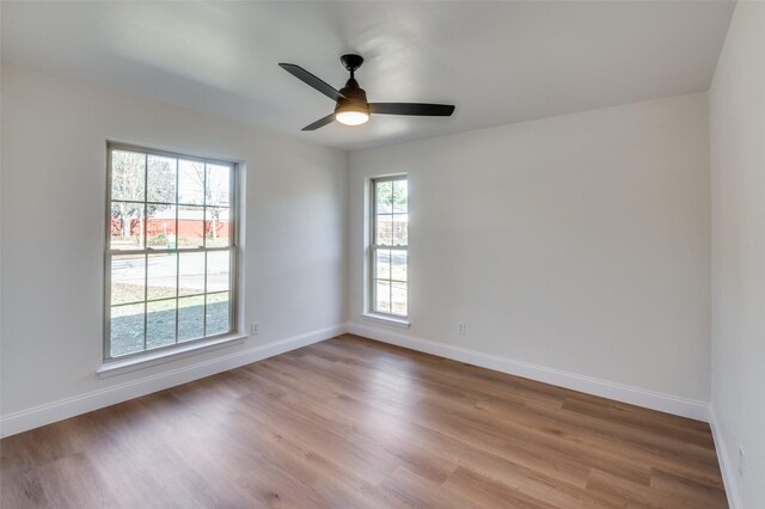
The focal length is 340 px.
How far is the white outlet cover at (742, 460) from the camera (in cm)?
161.5
